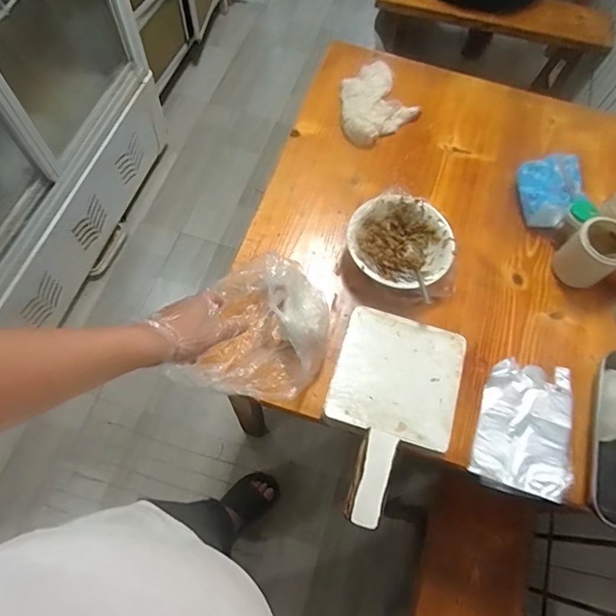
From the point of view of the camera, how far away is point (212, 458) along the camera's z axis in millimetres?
1299

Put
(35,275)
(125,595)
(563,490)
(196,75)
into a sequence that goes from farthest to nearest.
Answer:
(196,75) > (35,275) > (563,490) > (125,595)

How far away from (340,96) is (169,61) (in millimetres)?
1142

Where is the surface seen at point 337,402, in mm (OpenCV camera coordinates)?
(42, 132, 646)

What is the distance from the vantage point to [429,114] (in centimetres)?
93.3

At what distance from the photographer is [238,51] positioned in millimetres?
1979

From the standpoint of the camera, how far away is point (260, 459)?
131.1cm

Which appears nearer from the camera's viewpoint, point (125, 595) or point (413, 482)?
point (125, 595)

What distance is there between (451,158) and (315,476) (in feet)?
2.89

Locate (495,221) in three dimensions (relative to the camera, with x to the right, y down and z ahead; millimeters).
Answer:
(339, -157, 834)

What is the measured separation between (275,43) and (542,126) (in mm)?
1527

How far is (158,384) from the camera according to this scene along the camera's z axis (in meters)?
1.36

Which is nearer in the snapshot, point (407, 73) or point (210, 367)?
point (210, 367)

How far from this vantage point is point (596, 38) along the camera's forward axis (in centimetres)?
150.8

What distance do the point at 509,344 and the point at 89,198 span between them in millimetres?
1154

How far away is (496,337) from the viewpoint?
0.74 m

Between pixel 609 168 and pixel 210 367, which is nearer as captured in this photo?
pixel 210 367

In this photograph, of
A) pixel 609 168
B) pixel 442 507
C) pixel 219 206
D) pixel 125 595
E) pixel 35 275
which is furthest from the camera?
pixel 219 206

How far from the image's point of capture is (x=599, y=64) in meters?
1.54

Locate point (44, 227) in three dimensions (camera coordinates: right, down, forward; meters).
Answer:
(-0.672, -0.205, 1.174)

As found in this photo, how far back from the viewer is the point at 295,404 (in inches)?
26.83

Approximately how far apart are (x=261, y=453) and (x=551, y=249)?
91.3 centimetres

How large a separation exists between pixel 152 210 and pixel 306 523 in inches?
43.83
